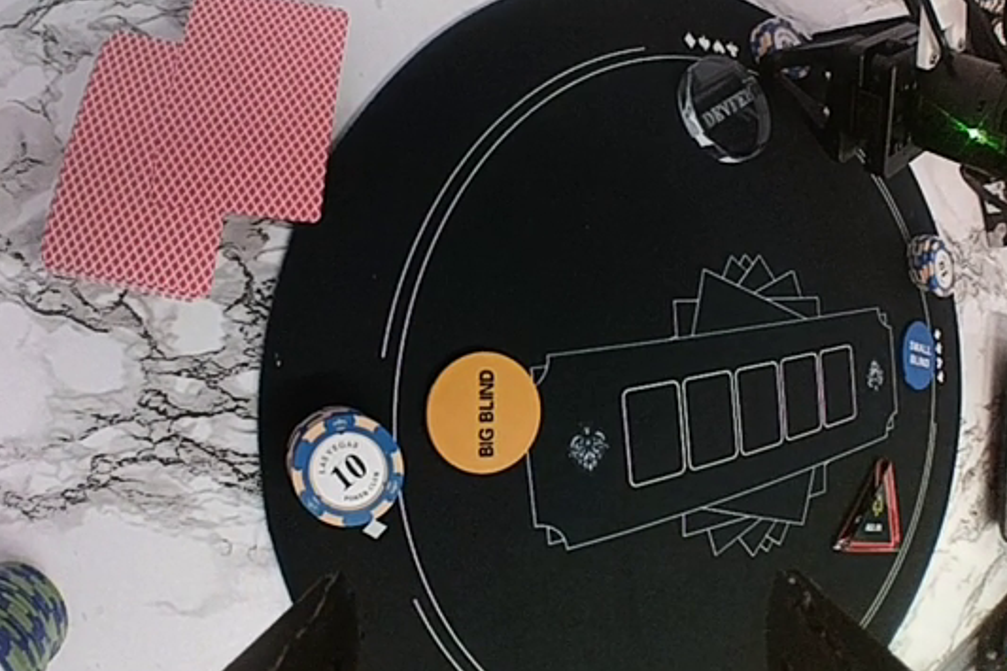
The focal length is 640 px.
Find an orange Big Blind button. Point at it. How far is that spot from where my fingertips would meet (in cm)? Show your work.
Where the fingertips would meet: pixel (562, 613), depth ≈ 9.3 cm
Orange Big Blind button: pixel (482, 401), depth ≈ 25.0 cm
Ahead = object depth - fingertip depth = 25.0 - 9.3 = 15.7 cm
Right of the fingertips ≈ -3.0 cm
Down from the fingertips ≈ -0.5 cm
Total distance = √(ahead² + right² + down²) = √(15.7² + (-3.0)² + (-0.5)²) = 16.0 cm
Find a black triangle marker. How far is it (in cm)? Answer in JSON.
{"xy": [873, 522], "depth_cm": 35.8}
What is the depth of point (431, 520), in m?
0.238
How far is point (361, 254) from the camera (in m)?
0.237
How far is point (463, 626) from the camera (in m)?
0.237
